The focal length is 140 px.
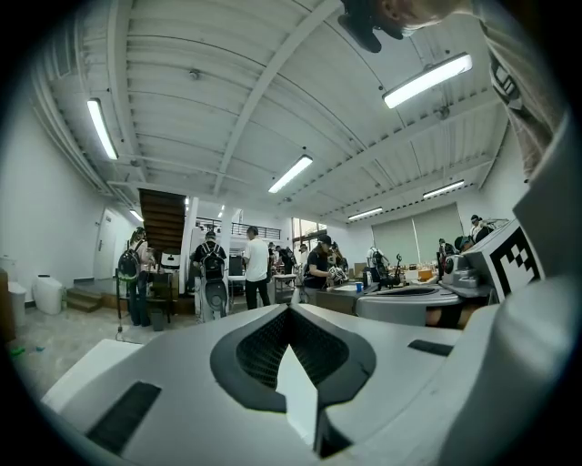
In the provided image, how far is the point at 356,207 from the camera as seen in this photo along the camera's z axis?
4.141 meters

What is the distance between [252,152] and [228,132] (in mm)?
523

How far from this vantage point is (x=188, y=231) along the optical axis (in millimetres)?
2869

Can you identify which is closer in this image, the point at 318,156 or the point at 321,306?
the point at 321,306

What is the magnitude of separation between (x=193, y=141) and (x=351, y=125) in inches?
93.83

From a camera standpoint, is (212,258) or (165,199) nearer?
(212,258)

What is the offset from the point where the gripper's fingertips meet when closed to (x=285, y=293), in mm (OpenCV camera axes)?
(-187, 1600, 3488)

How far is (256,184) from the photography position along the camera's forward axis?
295.8 cm

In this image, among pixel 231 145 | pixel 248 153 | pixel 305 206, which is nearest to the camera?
pixel 231 145

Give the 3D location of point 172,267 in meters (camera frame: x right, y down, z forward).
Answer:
(-3.028, 0.853, 2.793)

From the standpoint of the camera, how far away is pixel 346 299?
1174 millimetres

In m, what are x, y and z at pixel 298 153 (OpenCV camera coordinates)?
(0.121, -1.364, 2.135)

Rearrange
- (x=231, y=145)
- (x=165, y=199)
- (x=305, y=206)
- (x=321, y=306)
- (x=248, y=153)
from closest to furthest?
1. (x=321, y=306)
2. (x=231, y=145)
3. (x=248, y=153)
4. (x=165, y=199)
5. (x=305, y=206)

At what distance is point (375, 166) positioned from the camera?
2370mm

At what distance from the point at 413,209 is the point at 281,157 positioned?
5.050 m

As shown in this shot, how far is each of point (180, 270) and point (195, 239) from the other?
1.608 metres

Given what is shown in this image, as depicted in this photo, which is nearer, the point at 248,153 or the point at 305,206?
the point at 248,153

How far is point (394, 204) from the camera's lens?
419.8 centimetres

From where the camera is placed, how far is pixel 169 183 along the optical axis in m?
2.318

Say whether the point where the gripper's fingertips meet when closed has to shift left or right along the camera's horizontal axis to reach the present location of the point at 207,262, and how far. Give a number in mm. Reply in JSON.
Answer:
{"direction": "left", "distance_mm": 1217}

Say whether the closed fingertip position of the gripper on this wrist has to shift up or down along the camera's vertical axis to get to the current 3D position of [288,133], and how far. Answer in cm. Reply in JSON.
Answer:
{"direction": "up", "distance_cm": 150.8}

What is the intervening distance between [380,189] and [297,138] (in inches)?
108.62

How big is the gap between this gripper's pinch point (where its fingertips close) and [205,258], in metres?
2.088

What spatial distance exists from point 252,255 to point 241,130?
1839 millimetres

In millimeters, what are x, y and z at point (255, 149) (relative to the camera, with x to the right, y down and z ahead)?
(-600, -1381, 2013)

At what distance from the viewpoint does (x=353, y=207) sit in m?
4.233

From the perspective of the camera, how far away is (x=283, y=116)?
1.462 meters
